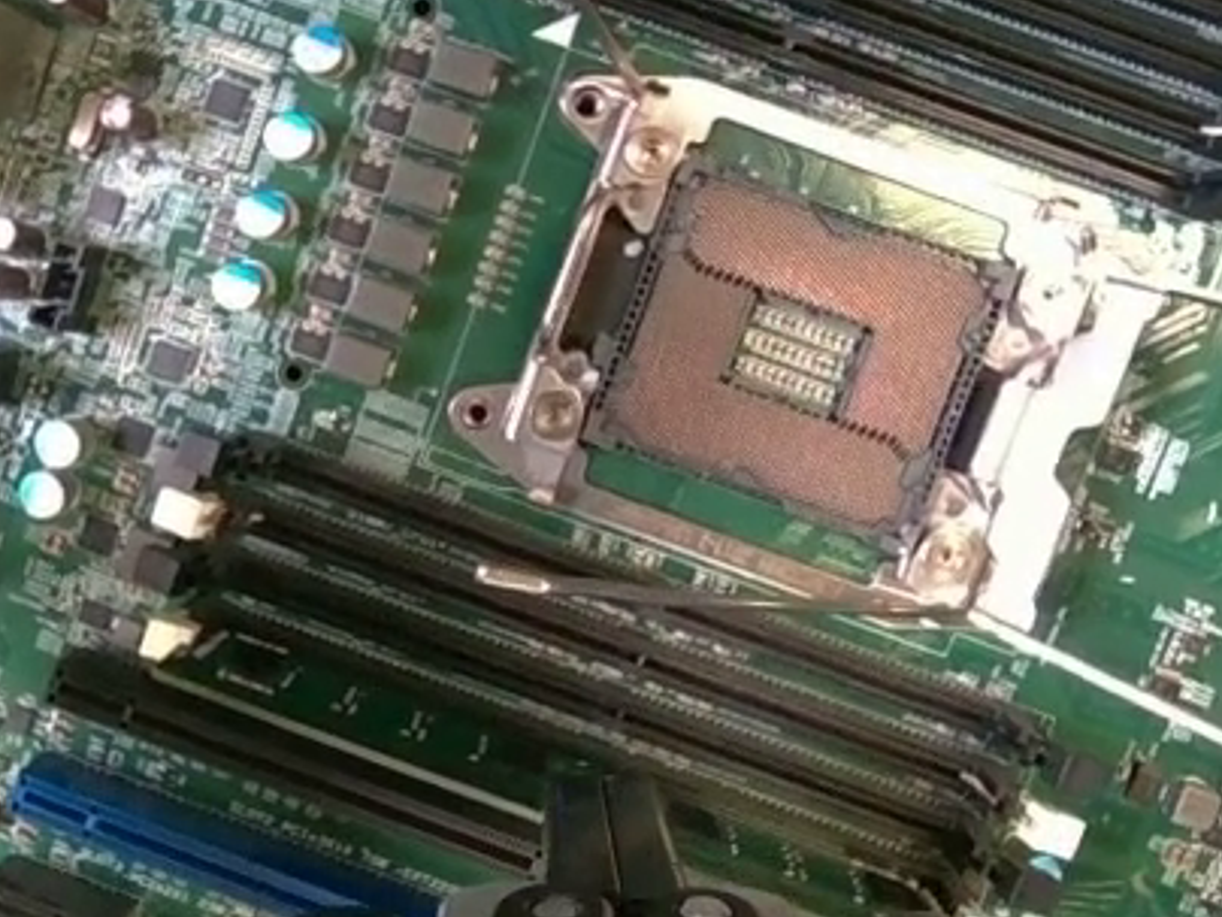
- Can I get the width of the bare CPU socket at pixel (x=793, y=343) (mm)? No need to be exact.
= 87
